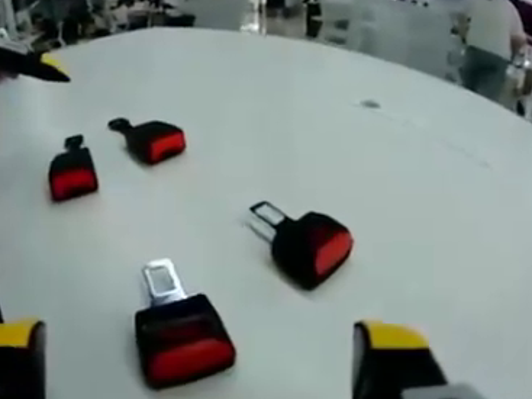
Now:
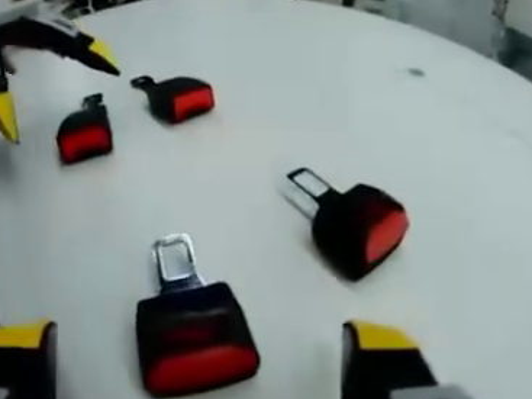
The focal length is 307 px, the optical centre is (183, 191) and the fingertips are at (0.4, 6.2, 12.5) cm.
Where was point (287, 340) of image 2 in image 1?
[257, 338]
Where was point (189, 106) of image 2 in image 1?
[164, 149]
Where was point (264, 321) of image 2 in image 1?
[236, 324]
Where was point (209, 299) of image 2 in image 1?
[191, 307]
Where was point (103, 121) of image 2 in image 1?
[88, 163]
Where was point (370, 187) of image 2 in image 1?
[319, 214]
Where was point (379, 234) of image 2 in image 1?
[327, 252]
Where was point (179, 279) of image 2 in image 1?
[165, 294]
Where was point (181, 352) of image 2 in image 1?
[173, 347]
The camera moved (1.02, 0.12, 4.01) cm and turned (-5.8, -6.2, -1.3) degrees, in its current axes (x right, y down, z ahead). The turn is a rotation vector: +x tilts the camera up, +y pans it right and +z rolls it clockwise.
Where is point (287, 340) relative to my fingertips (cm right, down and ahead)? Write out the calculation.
In image 1: (257, 338)
Lens distortion: significant, but it mostly cancels in the depth
With the camera's turn undone = (257, 338) rotated by (5.8, 6.2, 1.3) degrees = (286, 307)
Shift in y = 307 − 340 = -33 px
Pixels from centre = 307 − 191 = 116 px
Depth = (focal length × move down − pixels from centre × move ahead) ÷ shift = (307 × 0.12 − 116 × 4.01) ÷ (-33) = (36.84 − 465.16) ÷ (-33) = -428.32 ÷ (-33) = 13.0 cm
Right of the camera ≈ 5.0 cm
Down from the camera ≈ 7.2 cm
Offset = (right, down, depth) − fingertips = (5.0, 7.2, 13.0) − (0.4, 6.2, 12.5) = (4.6, 1.0, 0.5) cm
If I closed now, would that point be between the fingertips? maybe
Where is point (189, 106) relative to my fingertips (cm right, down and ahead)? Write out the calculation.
In image 1: (164, 149)
Lens distortion: too large to triangulate
Estimated depth ≈ 29.2 cm
Right of the camera ≈ 0.5 cm
Down from the camera ≈ -8.3 cm
Offset = (right, down, depth) − fingertips = (0.5, -8.3, 29.2) − (0.4, 6.2, 12.5) = (0.1, -14.5, 16.7) cm
If I closed now, would that point be between the fingertips? no
